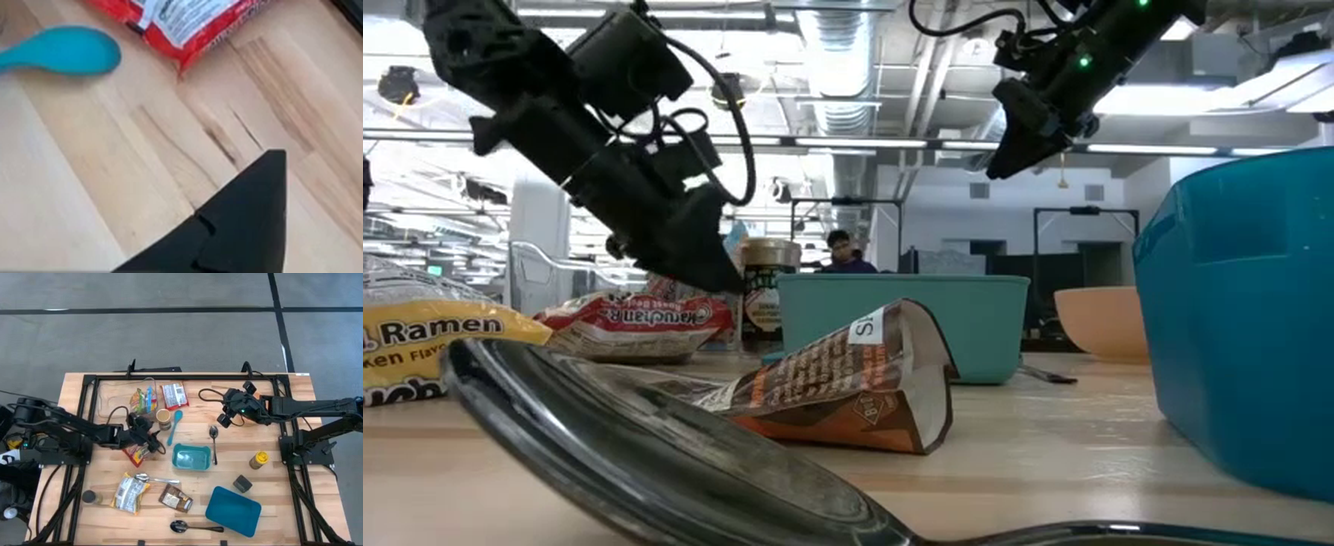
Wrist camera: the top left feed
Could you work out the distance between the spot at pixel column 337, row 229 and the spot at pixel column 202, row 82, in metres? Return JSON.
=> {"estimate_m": 0.129}
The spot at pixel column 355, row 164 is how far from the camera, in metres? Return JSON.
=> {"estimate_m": 0.327}
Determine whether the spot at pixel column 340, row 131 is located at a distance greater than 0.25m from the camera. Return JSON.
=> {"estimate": true}
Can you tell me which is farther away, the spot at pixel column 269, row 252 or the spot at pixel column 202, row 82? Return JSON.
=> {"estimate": "spot at pixel column 202, row 82"}
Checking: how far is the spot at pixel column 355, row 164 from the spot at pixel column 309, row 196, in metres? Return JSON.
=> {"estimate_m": 0.042}
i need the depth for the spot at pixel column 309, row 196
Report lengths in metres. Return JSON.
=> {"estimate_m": 0.314}
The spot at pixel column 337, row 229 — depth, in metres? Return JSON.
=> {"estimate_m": 0.306}
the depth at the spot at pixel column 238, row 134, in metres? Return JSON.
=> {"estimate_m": 0.328}
